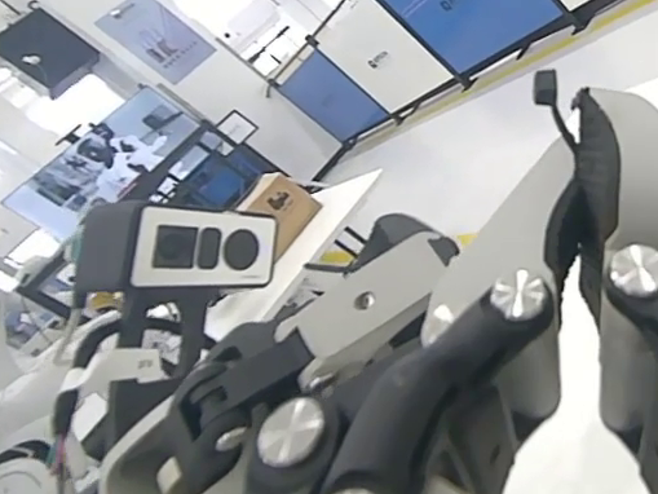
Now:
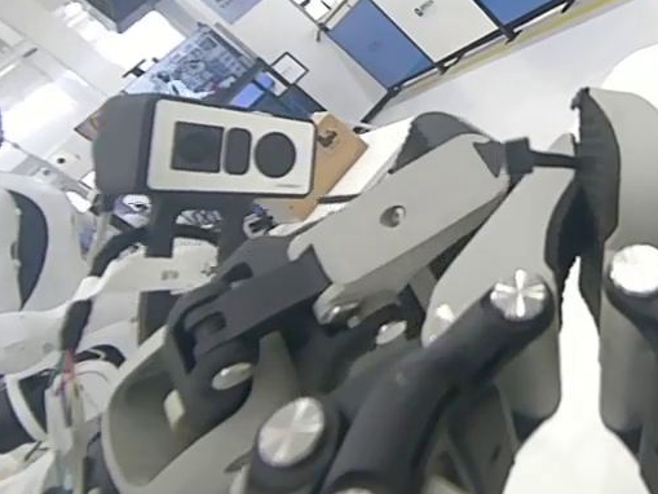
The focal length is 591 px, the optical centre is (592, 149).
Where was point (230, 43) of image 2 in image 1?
[174, 103]
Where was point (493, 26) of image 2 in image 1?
[448, 75]
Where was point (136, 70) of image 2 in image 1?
[71, 136]
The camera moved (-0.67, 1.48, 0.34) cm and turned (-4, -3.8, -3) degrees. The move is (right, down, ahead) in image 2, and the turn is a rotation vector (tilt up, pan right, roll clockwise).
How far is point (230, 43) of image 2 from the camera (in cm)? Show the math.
Same point in image 1: (174, 103)
Lens distortion: too large to triangulate
Depth by eye ≈ 466.3 cm
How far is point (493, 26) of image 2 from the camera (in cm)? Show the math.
Same point in image 1: (448, 75)
Lens distortion: small
Corrected for the turn = (448, 75) rotated by (4, 3.8, 3) degrees = (493, 28)
Disparity in y = 28 − 26 = 2 px, too small to triangulate
Depth by eye ≈ 390.4 cm
